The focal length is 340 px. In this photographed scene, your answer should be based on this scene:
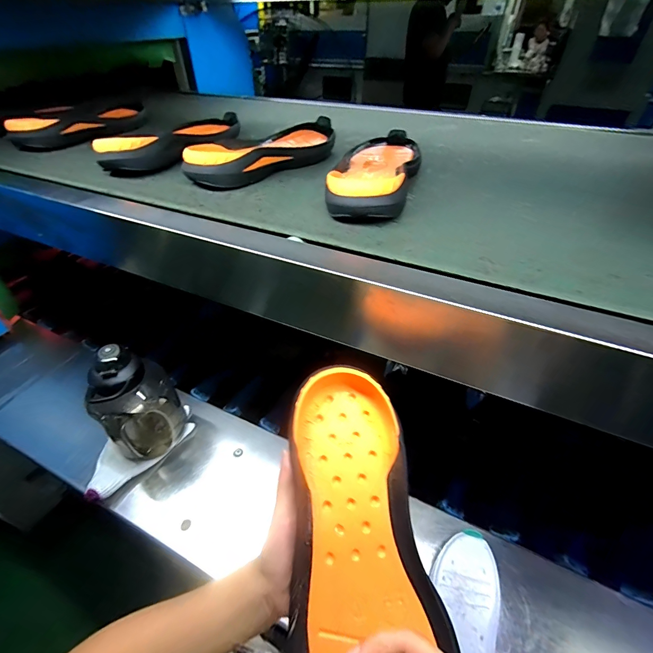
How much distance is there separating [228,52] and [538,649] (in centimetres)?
163.1

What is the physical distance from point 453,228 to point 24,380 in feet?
3.009

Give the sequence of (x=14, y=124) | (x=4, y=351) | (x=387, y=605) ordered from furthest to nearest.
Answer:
(x=4, y=351) → (x=14, y=124) → (x=387, y=605)

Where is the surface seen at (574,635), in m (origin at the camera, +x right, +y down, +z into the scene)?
(0.327, 0.407, 0.453)

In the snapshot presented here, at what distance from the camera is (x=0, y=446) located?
876 millimetres

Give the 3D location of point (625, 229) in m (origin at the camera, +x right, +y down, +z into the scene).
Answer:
(0.363, -0.118, 0.418)

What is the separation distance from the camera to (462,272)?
0.350 metres

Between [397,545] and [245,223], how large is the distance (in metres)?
0.380

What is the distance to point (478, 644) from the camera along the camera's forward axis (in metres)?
0.431

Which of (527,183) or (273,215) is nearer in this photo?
(273,215)

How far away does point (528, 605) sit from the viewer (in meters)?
0.476

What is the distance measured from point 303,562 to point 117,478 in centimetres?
45.0

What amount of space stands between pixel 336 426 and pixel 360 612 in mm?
142

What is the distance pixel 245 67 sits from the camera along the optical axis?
4.076 feet

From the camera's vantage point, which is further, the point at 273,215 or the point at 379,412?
the point at 273,215

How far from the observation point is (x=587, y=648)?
44.5 centimetres

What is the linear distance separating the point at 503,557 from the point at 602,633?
0.424 feet

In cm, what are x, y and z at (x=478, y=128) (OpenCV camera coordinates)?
(33.9, -44.3, 76.8)

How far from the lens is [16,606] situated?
1.025m

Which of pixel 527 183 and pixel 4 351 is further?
pixel 4 351

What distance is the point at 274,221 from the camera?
43.7 cm

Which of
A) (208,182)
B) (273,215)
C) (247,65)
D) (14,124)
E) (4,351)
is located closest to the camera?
(273,215)

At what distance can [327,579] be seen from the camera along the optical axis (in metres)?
0.275
